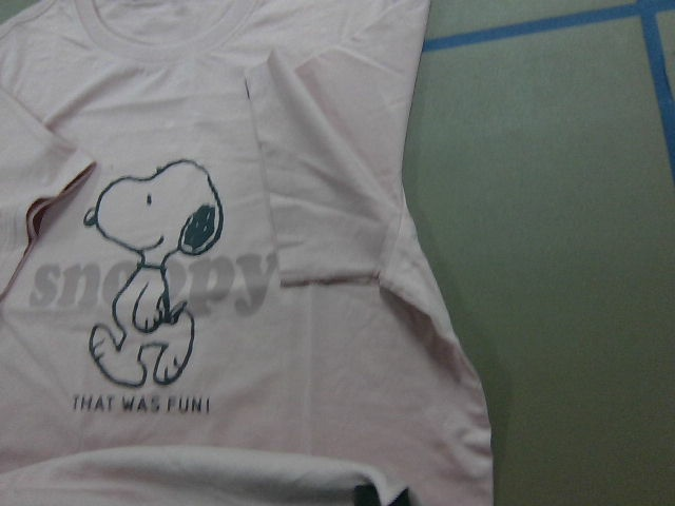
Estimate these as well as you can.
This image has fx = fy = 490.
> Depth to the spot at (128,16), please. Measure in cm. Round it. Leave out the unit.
43
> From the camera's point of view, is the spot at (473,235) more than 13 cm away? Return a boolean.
true
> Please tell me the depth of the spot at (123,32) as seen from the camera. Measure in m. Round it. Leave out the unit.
0.43
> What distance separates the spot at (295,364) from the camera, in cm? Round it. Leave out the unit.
33
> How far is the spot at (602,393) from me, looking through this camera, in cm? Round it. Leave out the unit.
29
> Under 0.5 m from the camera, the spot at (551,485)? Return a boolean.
true
